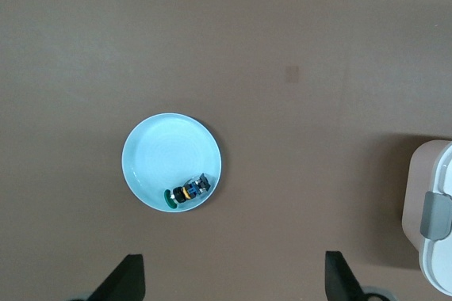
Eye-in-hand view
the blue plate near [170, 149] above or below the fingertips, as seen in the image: above
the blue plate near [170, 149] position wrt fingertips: left: 6 in, up: 1 in and forward: 16 in
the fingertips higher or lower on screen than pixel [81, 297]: higher
